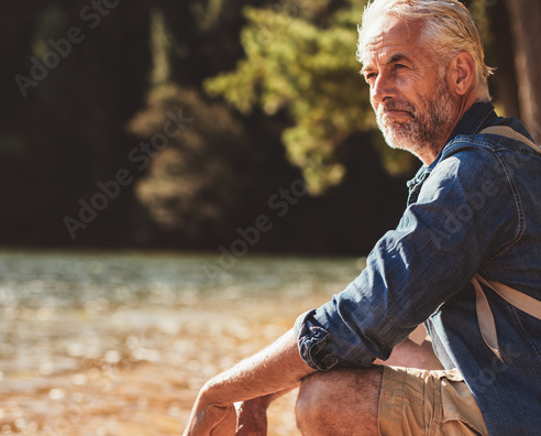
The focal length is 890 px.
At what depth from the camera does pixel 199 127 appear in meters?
38.2

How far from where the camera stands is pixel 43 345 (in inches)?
372

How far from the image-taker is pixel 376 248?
202 centimetres

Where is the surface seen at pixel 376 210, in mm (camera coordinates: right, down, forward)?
(4798, -321, 39980)

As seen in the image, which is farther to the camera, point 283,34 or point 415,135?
point 283,34

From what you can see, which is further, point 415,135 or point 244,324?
point 244,324

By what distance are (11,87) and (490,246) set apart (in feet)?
150

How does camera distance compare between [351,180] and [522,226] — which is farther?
[351,180]

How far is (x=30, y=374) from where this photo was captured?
7.49 metres

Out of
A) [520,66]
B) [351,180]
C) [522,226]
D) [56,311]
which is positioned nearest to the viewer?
[522,226]

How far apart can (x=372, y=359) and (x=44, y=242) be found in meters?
40.5

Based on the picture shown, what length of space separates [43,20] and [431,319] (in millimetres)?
43720

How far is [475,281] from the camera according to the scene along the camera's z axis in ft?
7.01

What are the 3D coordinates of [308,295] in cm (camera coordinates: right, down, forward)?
(68, 138, 1577)

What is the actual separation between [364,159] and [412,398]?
38636mm

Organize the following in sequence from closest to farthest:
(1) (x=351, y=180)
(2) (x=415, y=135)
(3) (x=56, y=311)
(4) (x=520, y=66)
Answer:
1. (2) (x=415, y=135)
2. (4) (x=520, y=66)
3. (3) (x=56, y=311)
4. (1) (x=351, y=180)

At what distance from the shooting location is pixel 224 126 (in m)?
38.1

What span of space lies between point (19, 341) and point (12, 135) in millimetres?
33408

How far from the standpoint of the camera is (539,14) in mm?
10314

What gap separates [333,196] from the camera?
4056 centimetres

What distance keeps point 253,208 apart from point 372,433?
37.3 m

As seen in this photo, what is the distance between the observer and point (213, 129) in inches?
1500

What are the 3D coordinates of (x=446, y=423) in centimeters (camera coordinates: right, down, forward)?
(43, 50, 212)
